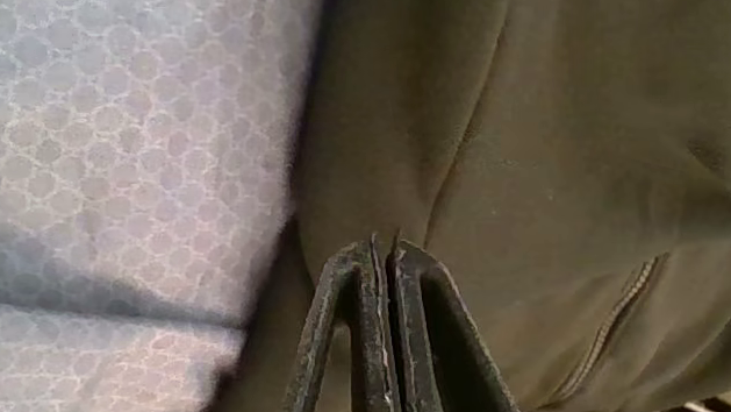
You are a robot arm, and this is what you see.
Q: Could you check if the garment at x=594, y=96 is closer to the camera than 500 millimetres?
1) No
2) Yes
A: 2) Yes
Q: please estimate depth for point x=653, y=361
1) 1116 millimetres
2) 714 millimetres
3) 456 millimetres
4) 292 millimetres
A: 3) 456 millimetres
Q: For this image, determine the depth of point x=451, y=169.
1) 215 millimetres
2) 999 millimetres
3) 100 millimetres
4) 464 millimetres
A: 1) 215 millimetres
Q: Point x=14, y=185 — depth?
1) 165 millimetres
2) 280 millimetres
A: 1) 165 millimetres
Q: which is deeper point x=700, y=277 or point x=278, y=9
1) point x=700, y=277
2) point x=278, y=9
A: 1) point x=700, y=277
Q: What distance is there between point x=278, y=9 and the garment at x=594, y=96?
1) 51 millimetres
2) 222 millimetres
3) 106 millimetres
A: 3) 106 millimetres
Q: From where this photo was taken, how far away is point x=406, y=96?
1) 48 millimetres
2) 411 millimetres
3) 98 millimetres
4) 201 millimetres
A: 4) 201 millimetres
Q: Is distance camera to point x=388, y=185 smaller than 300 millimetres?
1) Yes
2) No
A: 1) Yes
